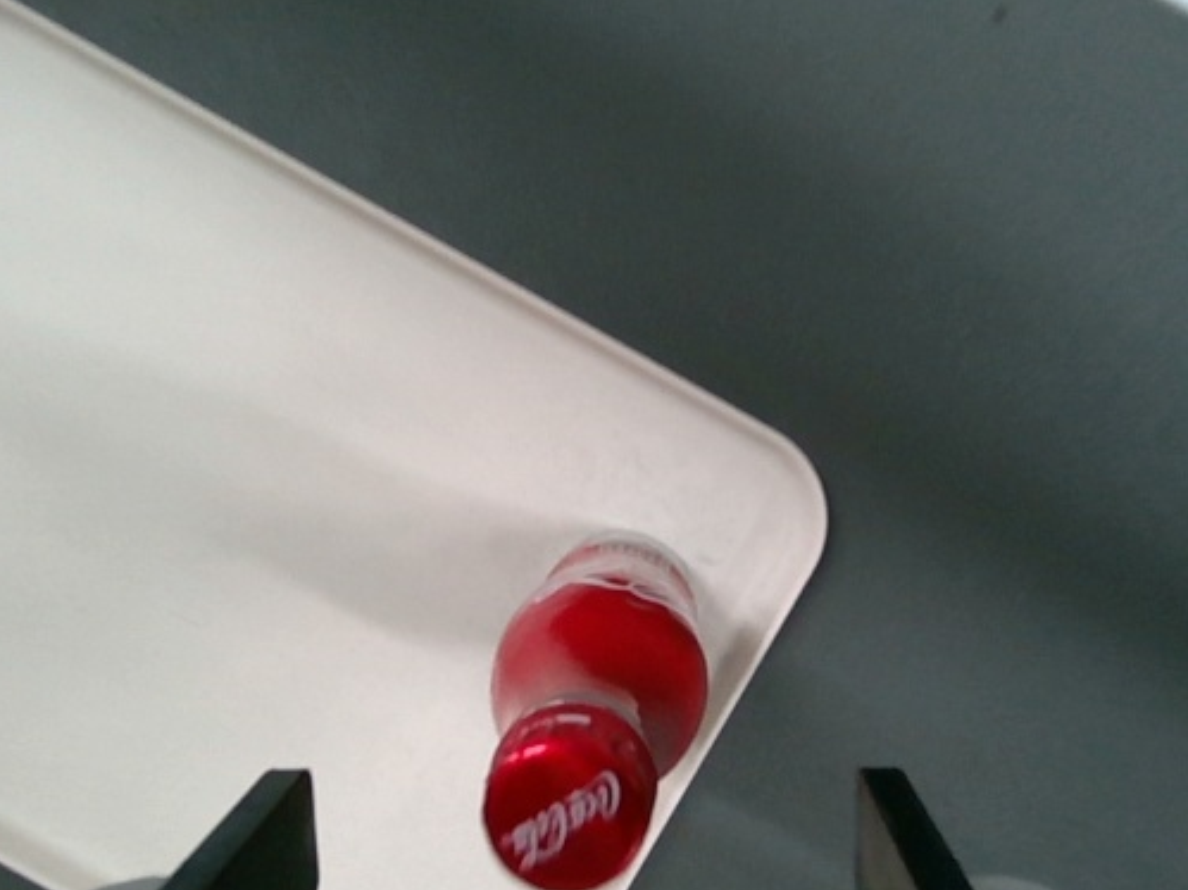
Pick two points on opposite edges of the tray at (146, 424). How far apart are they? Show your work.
Actual span ≈ 27.3 cm
Edges: (8, 865), (379, 210)
Span in pixels = √((379 - 8)² + (865 - 210)²) = 753 px
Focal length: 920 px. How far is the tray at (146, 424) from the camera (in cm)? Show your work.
Distance = focal length · actual span / span in pixels = 920 · 27.3 / 753 = 33.4 cm
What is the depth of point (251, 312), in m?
0.325
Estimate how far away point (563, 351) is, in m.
0.324
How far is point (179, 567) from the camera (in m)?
0.328
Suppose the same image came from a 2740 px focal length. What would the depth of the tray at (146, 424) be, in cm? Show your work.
Distance = focal length · actual span / span in pixels = 2740 · 27.3 / 753 = 99.3 cm
